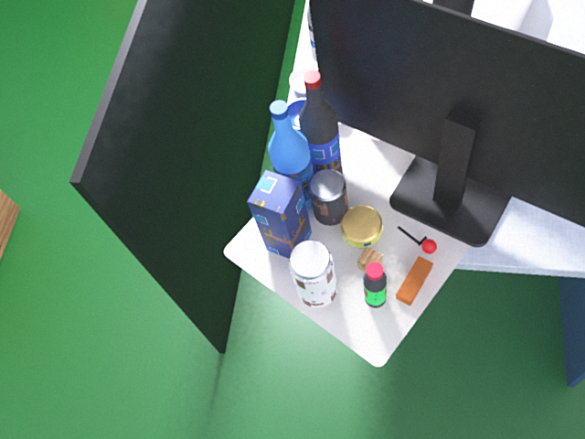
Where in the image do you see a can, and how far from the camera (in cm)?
[328,196], 111.4 cm

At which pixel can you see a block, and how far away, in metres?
[414, 281], 1.099 metres

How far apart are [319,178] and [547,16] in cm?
52.9

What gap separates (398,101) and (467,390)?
113.8 centimetres

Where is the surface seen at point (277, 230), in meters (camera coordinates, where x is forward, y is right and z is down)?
(1.080, -0.028, 0.021)

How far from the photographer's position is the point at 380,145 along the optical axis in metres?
1.287

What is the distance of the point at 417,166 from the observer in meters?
1.236

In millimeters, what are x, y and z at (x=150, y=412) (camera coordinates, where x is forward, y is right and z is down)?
(1917, -464, 633)

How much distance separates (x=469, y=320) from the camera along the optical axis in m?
1.916

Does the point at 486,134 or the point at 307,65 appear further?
the point at 307,65

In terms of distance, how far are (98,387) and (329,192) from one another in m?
1.288

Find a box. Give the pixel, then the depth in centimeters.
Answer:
(280, 213), 100.6 centimeters

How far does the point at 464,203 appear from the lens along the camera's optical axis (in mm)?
1179

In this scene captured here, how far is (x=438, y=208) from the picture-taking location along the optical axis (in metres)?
1.181

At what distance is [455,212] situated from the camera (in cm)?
117.1

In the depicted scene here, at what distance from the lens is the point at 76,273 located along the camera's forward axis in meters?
2.207

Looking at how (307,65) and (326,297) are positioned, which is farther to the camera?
(307,65)

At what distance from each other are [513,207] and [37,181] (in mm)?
1976

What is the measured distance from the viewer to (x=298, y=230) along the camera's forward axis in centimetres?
111.7

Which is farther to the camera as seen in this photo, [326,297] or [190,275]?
[190,275]
